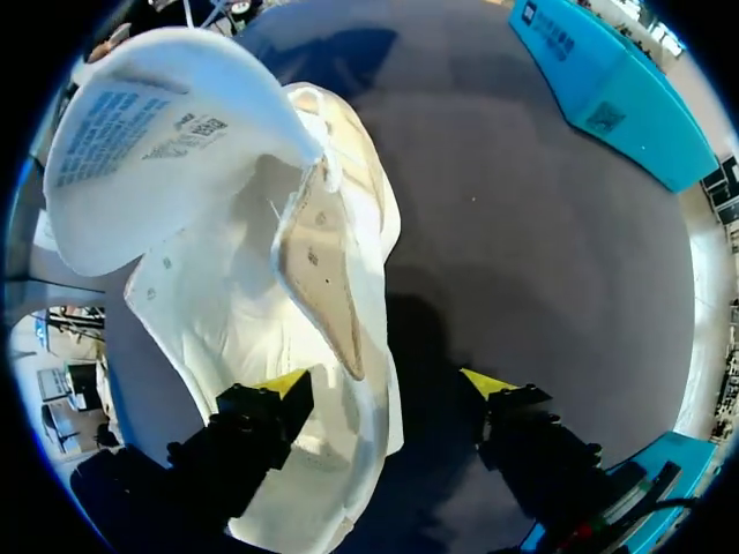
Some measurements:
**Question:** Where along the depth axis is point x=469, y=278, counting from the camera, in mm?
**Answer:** 163 mm or so.

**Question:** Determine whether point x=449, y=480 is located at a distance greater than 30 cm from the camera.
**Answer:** no

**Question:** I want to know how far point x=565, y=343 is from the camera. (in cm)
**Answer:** 15.2 cm from the camera.

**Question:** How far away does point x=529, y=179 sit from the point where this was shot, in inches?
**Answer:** Roughly 6.7 in from the viewpoint.

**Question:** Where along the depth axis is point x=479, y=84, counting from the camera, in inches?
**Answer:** The depth is 7.4 in.

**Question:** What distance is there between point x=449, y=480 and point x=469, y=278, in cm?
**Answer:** 16.4 cm or so.

